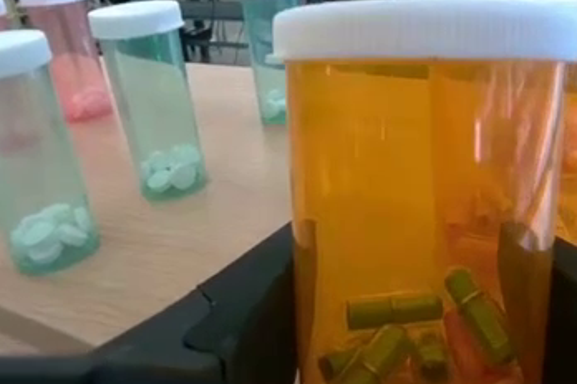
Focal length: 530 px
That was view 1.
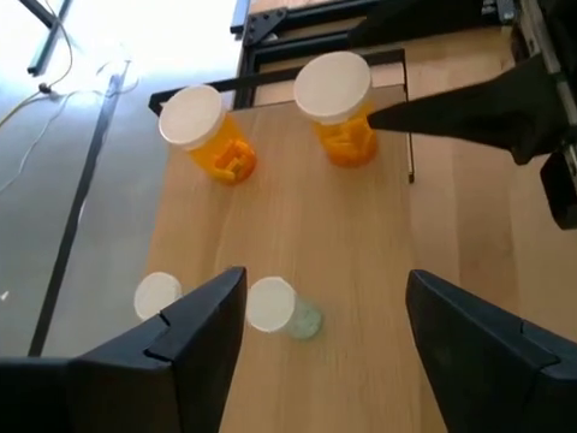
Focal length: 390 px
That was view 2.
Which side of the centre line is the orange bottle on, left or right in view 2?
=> left
